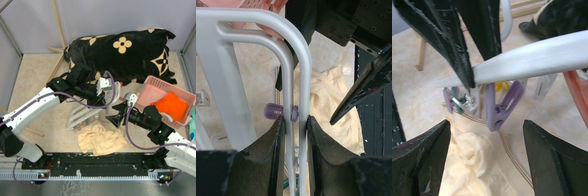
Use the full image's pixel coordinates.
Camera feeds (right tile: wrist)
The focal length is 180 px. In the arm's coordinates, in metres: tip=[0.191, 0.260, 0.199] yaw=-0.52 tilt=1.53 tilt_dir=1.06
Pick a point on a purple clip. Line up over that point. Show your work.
Purple clip: pixel (503, 104)
Where the gripper would land: (488, 123)
Offset right in the image ≈ 0.014 m
Offset up in the image ≈ 0.021 m
Image right, in the arm's axes = (cos(yaw), sin(yaw)) = (cos(-0.52), sin(-0.52)) = (0.868, -0.497)
Image up, in the arm's axes = (-sin(yaw), cos(yaw)) = (0.497, 0.868)
Move = offset right × image right + offset up × image up = 0.014 × (0.868, -0.497) + 0.021 × (0.497, 0.868) = (0.023, 0.011) m
Goal = tip + move = (0.191, 0.260) + (0.023, 0.011) = (0.214, 0.271) m
Length of the move = √(0.023² + 0.011²) = 0.025 m
Lined up before moving (within 0.02 m)? 0.025 ≥ 0.02, so no
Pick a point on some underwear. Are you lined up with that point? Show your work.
Underwear: pixel (474, 163)
Where the gripper would land: (488, 123)
Offset right in the image ≈ -0.047 m
Offset up in the image ≈ 0.019 m, ignoring height (the point only appears below the landing spot because of the viewpoint)
Image right, in the arm's axes = (cos(yaw), sin(yaw)) = (cos(-0.52), sin(-0.52)) = (0.868, -0.497)
Image up, in the arm's axes = (-sin(yaw), cos(yaw)) = (0.497, 0.868)
Move = offset right × image right + offset up × image up = -0.047 × (0.868, -0.497) + 0.019 × (0.497, 0.868) = (-0.031, 0.040) m
Goal = tip + move = (0.191, 0.260) + (-0.031, 0.040) = (0.160, 0.300) m
Length of the move = √((-0.031)² + 0.040²) = 0.051 m
Lined up (within 0.02 m)? 0.051 ≥ 0.02, so no
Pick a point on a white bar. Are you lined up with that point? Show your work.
White bar: pixel (572, 47)
Where the gripper would land: (488, 123)
Offset right in the image ≈ 0.044 m
Offset up in the image ≈ -0.026 m, ignoring height (the point only appears above the landing spot because of the viewpoint)
Image right, in the arm's axes = (cos(yaw), sin(yaw)) = (cos(-0.52), sin(-0.52)) = (0.868, -0.497)
Image up, in the arm's axes = (-sin(yaw), cos(yaw)) = (0.497, 0.868)
Move = offset right × image right + offset up × image up = 0.044 × (0.868, -0.497) + (-0.026) × (0.497, 0.868) = (0.025, -0.044) m
Goal = tip + move = (0.191, 0.260) + (0.025, -0.044) = (0.216, 0.216) m
Length of the move = √(0.025² + (-0.044)²) = 0.051 m
Lined up (within 0.02 m)? 0.051 ≥ 0.02, so no
